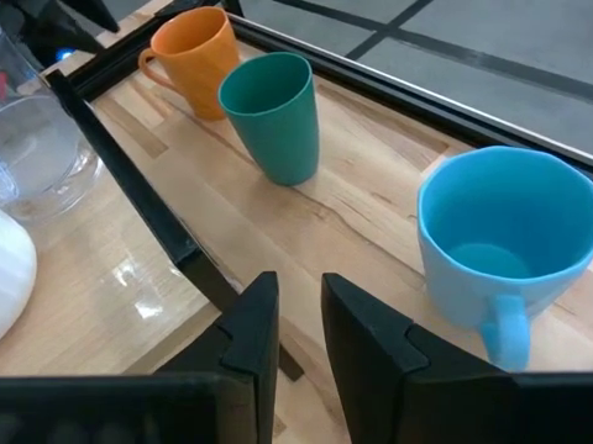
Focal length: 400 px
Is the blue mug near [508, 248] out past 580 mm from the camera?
No
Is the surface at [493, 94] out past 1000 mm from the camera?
Yes
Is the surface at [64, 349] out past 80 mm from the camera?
Yes
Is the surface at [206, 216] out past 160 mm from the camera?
Yes
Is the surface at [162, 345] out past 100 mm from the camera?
Yes
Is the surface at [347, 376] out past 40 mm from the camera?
Yes
